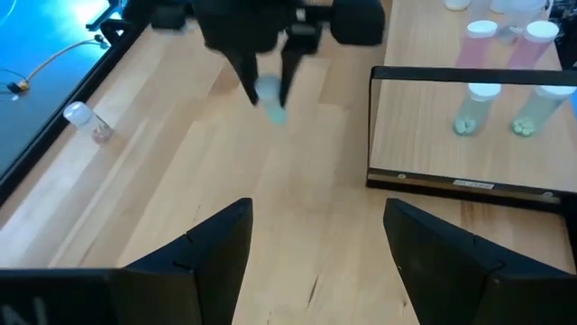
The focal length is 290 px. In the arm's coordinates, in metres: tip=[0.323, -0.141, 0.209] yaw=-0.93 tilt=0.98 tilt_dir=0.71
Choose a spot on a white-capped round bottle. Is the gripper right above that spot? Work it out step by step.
White-capped round bottle: pixel (481, 95)
Spot straight below the gripper: (327, 314)
Offset right in the image: about 0.152 m
Offset up in the image: about 0.156 m
Image right, in the arm's axes = (cos(yaw), sin(yaw)) = (cos(-0.93), sin(-0.93)) = (0.598, -0.802)
Image up, in the arm's axes = (-sin(yaw), cos(yaw)) = (0.802, 0.598)
Move = offset right * image right + offset up * image up = 0.152 * (0.598, -0.802) + 0.156 * (0.802, 0.598) = (0.216, -0.029) m
Goal = tip + move = (0.323, -0.141) + (0.216, -0.029) = (0.539, -0.170) m
Distance to move = sqrt(0.216^2 + (-0.029)^2) = 0.218 m
Lined up (within 0.02 m)? 0.218 >= 0.02, so no
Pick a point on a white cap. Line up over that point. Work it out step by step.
White cap: pixel (481, 28)
Spot straight below the gripper: (327, 314)
Offset right in the image: about 0.180 m
Offset up in the image: about 0.243 m
Image right, in the arm's axes = (cos(yaw), sin(yaw)) = (cos(-0.93), sin(-0.93)) = (0.598, -0.802)
Image up, in the arm's axes = (-sin(yaw), cos(yaw)) = (0.802, 0.598)
Move = offset right * image right + offset up * image up = 0.180 * (0.598, -0.802) + 0.243 * (0.802, 0.598) = (0.303, 0.001) m
Goal = tip + move = (0.323, -0.141) + (0.303, 0.001) = (0.626, -0.140) m
Distance to move = sqrt(0.303^2 + 0.001^2) = 0.303 m
Lined up before moving (within 0.02 m)? 0.303 >= 0.02, so no
